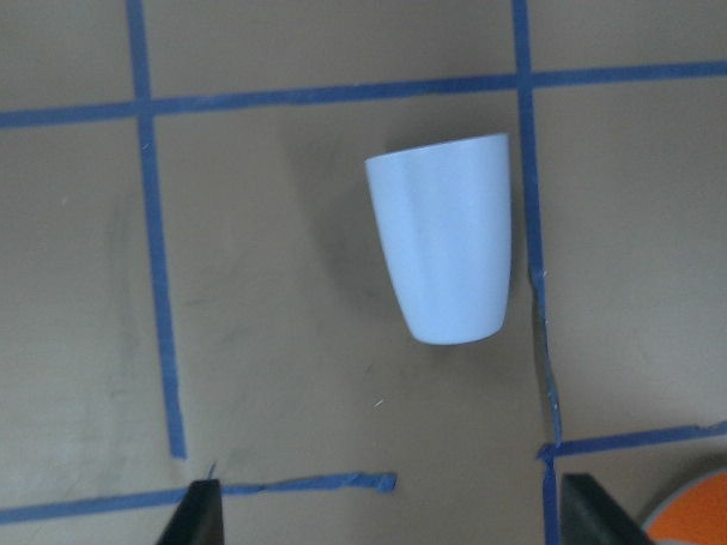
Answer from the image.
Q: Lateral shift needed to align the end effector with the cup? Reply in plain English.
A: Around 0.035 meters right.
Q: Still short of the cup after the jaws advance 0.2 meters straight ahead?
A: no
